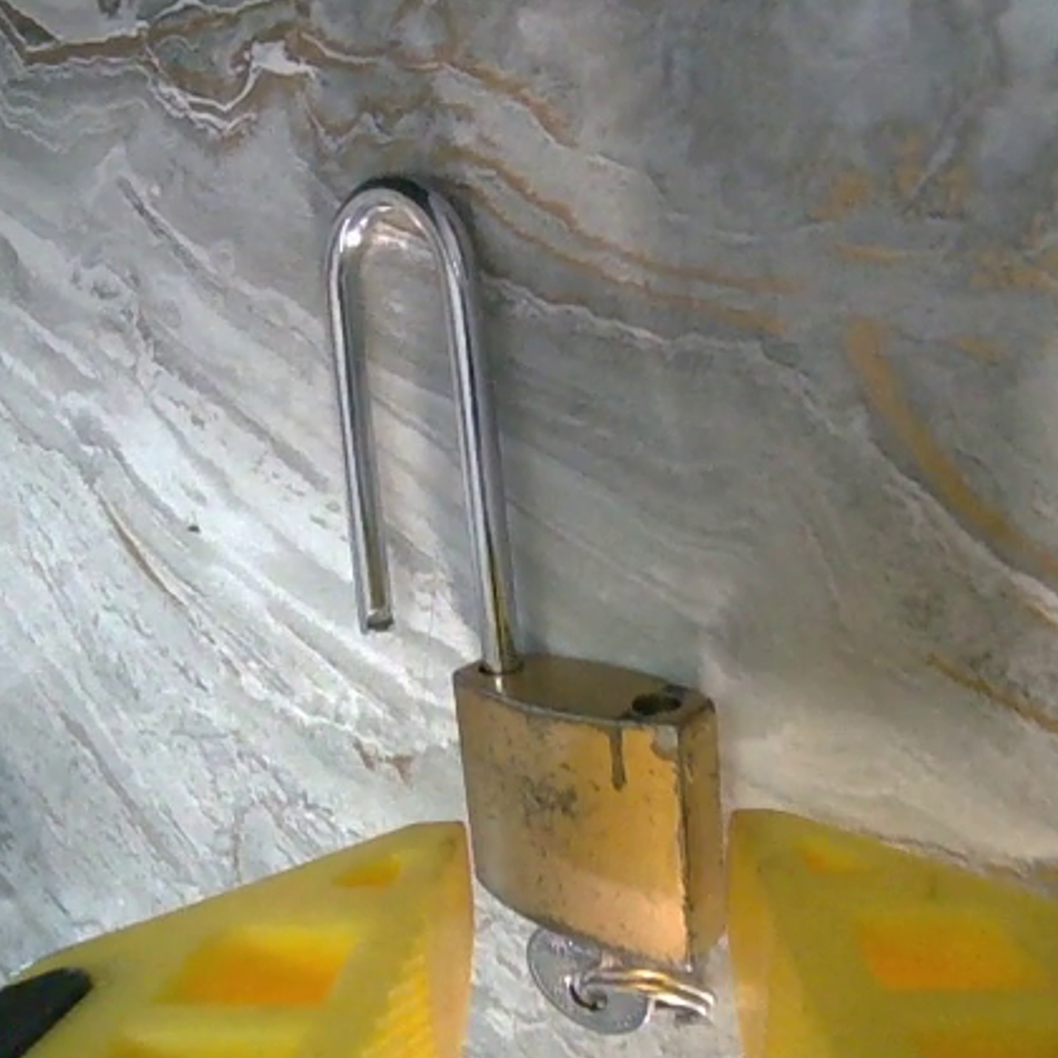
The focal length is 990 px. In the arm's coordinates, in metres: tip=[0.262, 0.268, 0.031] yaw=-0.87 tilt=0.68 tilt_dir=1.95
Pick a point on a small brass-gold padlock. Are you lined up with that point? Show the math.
Small brass-gold padlock: at (588, 794)
Where the gripper would land, going straight down: (634, 837)
Error right in the picture ≈ -0.005 m
Error up in the picture ≈ 0.003 m
Picture right, in the arm's axes = (cos(yaw), sin(yaw)) = (cos(-0.87), sin(-0.87)) = (0.645, -0.764)
Picture up, in the arm's axes = (-sin(yaw), cos(yaw)) = (0.764, 0.645)
Move = error right · picture right + error up · picture up = -0.005 · (0.645, -0.764) + 0.003 · (0.764, 0.645) = (-0.001, 0.006) m
Goal = tip + move = (0.262, 0.268) + (-0.001, 0.006) = (0.261, 0.274) m
Length of the move = √((-0.001)² + 0.006²) = 0.006 m
Lined up (within 0.02 m)? 0.006 < 0.02, so yes
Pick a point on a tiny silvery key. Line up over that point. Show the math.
Tiny silvery key: at (583, 986)
Where the gripper would land, going straight down: (634, 837)
Error right in the picture ≈ -0.014 m
Error up in the picture ≈ -0.030 m
Picture right, in the arm's axes = (cos(yaw), sin(yaw)) = (cos(-0.87), sin(-0.87)) = (0.645, -0.764)
Picture up, in the arm's axes = (-sin(yaw), cos(yaw)) = (0.764, 0.645)
Move = error right · picture right + error up · picture up = -0.014 · (0.645, -0.764) + (-0.030) · (0.764, 0.645) = (-0.032, -0.009) m
Goal = tip + move = (0.262, 0.268) + (-0.032, -0.009) = (0.230, 0.259) m
Length of the move = √((-0.032)² + (-0.009)²) = 0.033 m
Lined up already (within 0.02 m)? 0.033 ≥ 0.02, so no
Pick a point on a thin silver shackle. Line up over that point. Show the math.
Thin silver shackle: at (469, 366)
Where the gripper would land, going straight down: (634, 837)
Error right in the picture ≈ -0.026 m
Error up in the picture ≈ 0.044 m
Picture right, in the arm's axes = (cos(yaw), sin(yaw)) = (cos(-0.87), sin(-0.87)) = (0.645, -0.764)
Picture up, in the arm's axes = (-sin(yaw), cos(yaw)) = (0.764, 0.645)
Move = error right · picture right + error up · picture up = -0.026 · (0.645, -0.764) + 0.044 · (0.764, 0.645) = (0.017, 0.048) m
Goal = tip + move = (0.262, 0.268) + (0.017, 0.048) = (0.279, 0.316) m
Length of the move = √(0.017² + 0.048²) = 0.051 m
Lined up already (within 0.02 m)? 0.051 ≥ 0.02, so no
